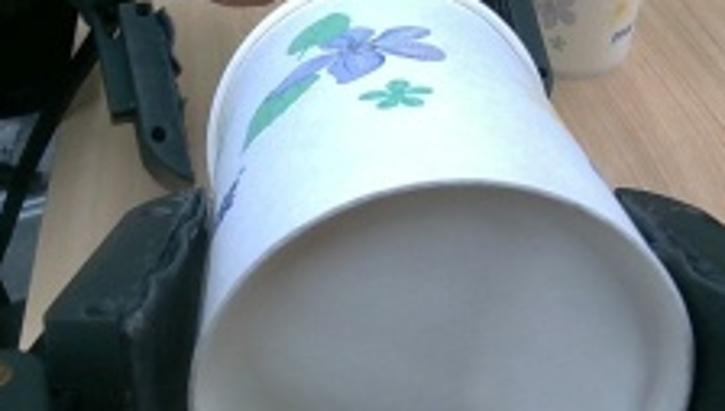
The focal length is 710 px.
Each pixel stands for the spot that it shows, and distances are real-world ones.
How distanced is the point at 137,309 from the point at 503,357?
0.04 m

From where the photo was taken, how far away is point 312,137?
0.251 ft

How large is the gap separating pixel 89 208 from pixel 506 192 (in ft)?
1.02

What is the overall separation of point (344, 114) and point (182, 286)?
0.03 m

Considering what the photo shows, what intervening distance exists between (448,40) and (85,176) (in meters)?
0.31

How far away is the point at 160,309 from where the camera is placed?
0.07 metres

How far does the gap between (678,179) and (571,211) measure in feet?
0.81

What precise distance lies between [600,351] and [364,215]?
29mm

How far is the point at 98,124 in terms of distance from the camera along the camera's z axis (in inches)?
15.26

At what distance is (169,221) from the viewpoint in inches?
3.35

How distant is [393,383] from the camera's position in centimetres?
7.4

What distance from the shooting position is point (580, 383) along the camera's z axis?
75 mm

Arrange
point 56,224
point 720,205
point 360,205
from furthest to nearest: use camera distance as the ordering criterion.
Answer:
point 56,224, point 720,205, point 360,205

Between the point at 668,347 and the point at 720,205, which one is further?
the point at 720,205

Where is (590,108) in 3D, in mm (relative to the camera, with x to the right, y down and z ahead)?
(106, -45, 327)

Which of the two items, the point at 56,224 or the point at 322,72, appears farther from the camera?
the point at 56,224

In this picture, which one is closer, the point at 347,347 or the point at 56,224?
the point at 347,347

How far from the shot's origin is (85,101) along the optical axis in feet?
1.33

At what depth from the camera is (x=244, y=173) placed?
8.3 centimetres

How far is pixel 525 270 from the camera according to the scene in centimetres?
7.0

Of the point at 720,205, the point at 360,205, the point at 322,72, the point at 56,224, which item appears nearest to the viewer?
the point at 360,205

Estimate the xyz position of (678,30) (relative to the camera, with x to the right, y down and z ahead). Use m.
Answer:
(0.159, -0.088, 0.356)

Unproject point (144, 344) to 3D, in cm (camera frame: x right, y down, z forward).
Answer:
(-2.1, 1.4, 6.8)
